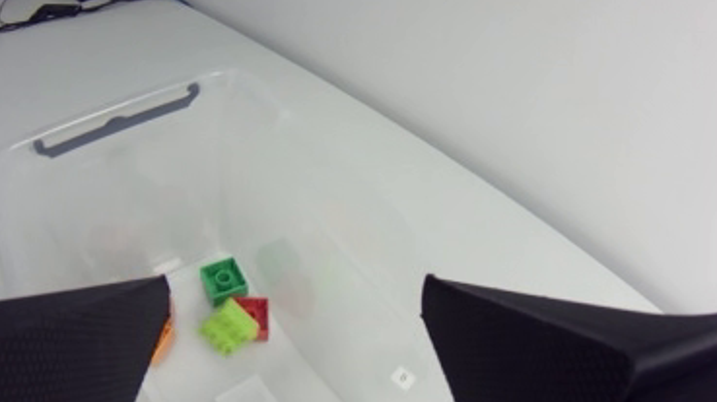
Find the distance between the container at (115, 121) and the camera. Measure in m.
0.256 m
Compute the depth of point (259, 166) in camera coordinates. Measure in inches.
11.8 in
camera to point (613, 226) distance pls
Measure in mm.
458 mm
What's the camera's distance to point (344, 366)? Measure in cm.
30.3 cm
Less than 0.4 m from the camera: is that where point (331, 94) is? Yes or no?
No
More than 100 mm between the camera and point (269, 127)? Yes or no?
Yes
